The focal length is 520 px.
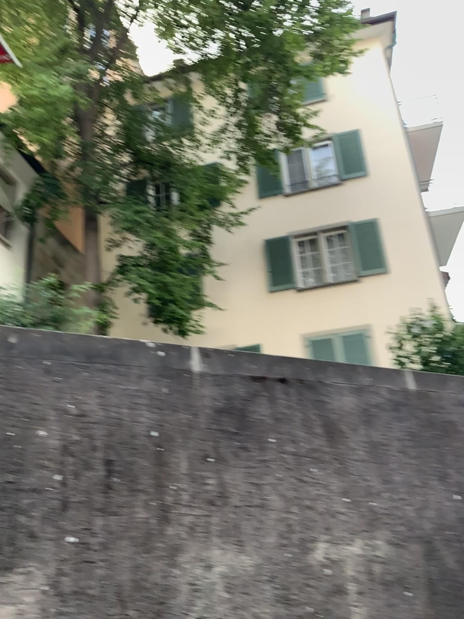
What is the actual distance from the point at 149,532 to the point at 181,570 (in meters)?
0.22

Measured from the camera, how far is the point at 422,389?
148 inches

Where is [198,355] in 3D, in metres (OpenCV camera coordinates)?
(-0.19, 0.26, 2.81)

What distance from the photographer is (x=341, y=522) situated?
9.30 ft

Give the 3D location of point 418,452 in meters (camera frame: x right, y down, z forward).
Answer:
(1.22, 0.95, 3.41)

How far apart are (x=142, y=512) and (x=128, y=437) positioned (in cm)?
33

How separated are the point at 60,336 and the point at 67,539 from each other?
88cm

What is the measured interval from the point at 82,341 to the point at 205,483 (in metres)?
0.91

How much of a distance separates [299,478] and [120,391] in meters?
1.09

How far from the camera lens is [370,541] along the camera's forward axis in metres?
2.88

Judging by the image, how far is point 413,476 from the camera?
10.8ft

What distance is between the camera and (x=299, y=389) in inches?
122

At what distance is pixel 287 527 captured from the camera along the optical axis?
8.67 feet

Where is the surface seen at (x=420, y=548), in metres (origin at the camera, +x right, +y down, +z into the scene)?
(1.10, 1.42, 3.05)

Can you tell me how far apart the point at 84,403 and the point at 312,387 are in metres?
1.41

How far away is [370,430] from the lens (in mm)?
3270

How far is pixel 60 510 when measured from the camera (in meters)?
2.12

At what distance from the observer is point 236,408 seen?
281 cm
